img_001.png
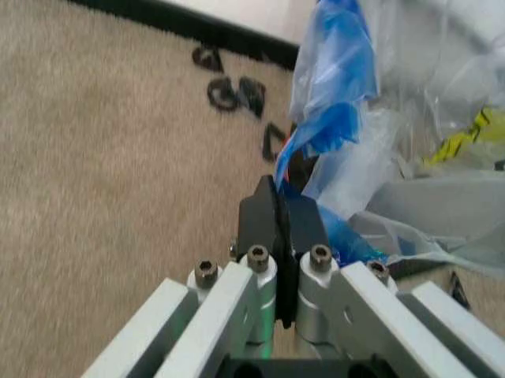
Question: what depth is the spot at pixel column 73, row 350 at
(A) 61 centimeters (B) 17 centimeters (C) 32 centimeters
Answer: (C)

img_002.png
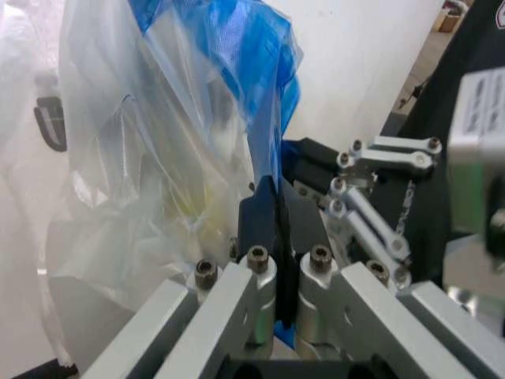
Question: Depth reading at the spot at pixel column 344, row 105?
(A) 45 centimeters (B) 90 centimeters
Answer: (A)

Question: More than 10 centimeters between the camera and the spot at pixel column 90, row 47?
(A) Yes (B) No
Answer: (A)

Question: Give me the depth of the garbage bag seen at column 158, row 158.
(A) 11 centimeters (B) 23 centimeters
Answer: (B)

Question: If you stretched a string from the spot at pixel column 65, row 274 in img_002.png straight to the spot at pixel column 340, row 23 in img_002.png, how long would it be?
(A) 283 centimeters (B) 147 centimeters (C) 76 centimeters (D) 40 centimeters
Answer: (D)

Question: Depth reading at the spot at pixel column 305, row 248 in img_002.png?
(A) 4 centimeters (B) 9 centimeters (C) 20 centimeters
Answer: (B)

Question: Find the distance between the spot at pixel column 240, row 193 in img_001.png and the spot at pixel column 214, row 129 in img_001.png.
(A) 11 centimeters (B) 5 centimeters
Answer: (A)

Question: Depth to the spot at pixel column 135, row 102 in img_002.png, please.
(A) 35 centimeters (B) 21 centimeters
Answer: (B)

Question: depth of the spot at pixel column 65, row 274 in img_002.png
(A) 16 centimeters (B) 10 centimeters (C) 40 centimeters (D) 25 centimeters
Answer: (D)

